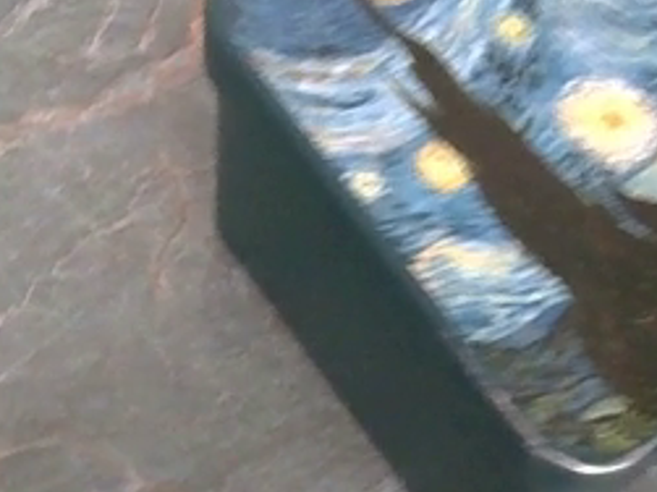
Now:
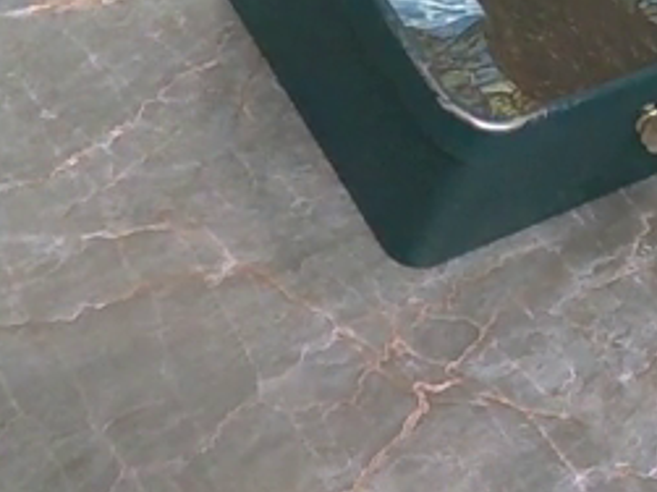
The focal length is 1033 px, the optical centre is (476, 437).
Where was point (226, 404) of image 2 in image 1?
out of view
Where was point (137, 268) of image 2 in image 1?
out of view
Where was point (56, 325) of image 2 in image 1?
out of view
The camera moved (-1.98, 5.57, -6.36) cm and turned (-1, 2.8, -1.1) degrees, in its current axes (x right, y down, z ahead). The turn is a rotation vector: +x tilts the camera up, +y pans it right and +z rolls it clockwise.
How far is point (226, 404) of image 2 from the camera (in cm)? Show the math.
In image 1: out of view, so can't triangulate
Depth by eye ≈ 28.2 cm
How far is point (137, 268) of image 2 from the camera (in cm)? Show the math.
In image 1: out of view, so can't triangulate
Depth by eye ≈ 28.9 cm
